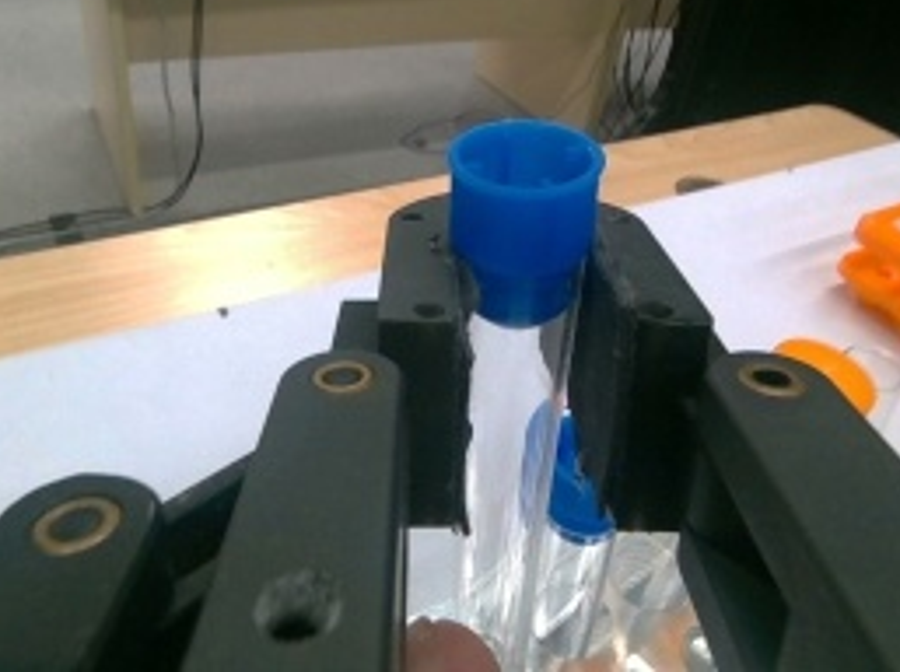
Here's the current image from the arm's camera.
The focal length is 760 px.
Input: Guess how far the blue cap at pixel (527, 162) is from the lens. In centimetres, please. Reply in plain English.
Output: From the lens, the blue cap at pixel (527, 162) is about 10.6 centimetres away.
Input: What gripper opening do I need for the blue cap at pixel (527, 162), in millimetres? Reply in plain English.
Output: The estimated width of the blue cap at pixel (527, 162) is 18 millimetres.
